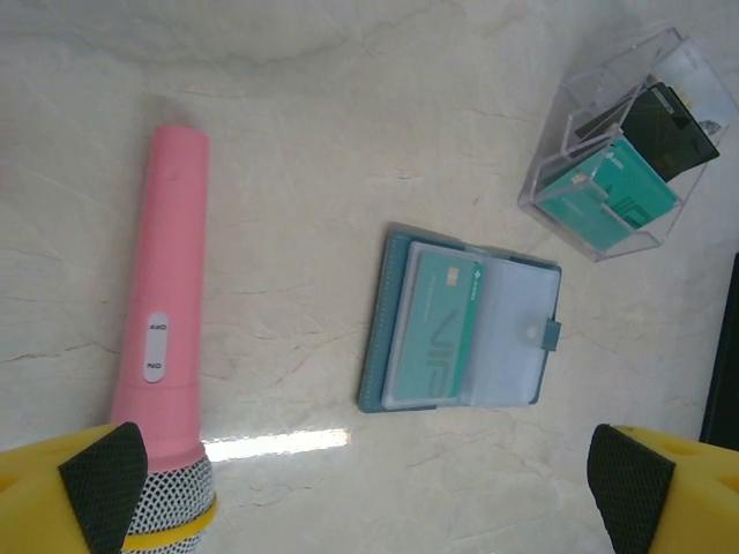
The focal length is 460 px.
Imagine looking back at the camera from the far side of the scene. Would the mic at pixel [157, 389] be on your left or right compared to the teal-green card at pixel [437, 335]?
right
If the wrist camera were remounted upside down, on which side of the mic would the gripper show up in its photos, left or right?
left
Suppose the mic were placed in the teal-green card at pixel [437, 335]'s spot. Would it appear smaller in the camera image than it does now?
yes
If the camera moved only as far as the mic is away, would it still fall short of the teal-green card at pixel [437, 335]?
yes
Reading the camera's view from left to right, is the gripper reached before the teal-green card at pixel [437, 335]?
yes
